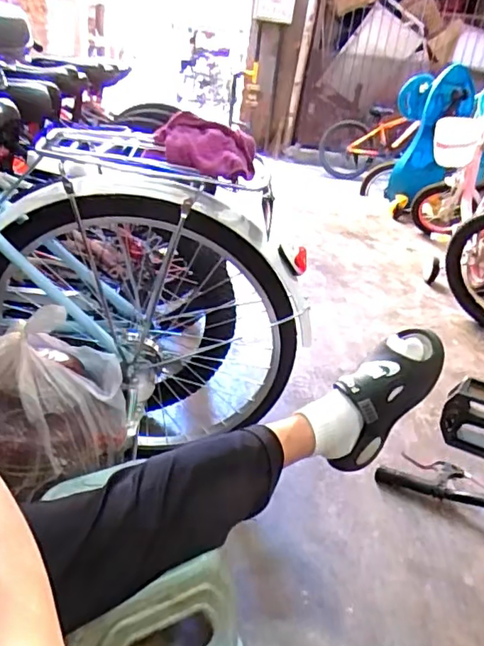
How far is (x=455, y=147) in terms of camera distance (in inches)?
94.97

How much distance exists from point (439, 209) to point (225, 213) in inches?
85.48

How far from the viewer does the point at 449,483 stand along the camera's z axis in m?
1.169

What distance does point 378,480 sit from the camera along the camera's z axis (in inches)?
46.56

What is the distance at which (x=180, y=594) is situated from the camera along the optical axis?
67.6cm

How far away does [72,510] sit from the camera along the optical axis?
608 mm

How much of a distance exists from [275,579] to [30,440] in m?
0.482

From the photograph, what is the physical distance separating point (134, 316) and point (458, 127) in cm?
208.2

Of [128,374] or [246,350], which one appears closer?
[128,374]

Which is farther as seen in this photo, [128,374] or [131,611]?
[128,374]

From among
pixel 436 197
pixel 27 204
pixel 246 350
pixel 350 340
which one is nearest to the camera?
pixel 27 204

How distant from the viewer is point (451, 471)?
118.7cm

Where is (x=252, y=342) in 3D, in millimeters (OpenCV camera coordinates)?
(27, 53, 1510)

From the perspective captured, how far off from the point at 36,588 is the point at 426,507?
101.3 centimetres

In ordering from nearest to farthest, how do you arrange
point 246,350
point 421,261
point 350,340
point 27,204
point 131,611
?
point 131,611 → point 27,204 → point 246,350 → point 350,340 → point 421,261

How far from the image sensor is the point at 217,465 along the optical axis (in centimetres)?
72.8

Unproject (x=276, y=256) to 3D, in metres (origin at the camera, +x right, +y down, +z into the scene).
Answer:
(0.055, -0.107, 0.888)

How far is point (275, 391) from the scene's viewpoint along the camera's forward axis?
1052 mm

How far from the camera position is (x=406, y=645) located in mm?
861

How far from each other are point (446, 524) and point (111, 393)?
721mm

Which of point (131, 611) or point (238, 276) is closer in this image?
point (131, 611)

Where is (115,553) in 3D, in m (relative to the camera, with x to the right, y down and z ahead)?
(-0.144, 0.261, 0.616)

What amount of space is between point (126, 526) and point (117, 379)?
27.7 cm
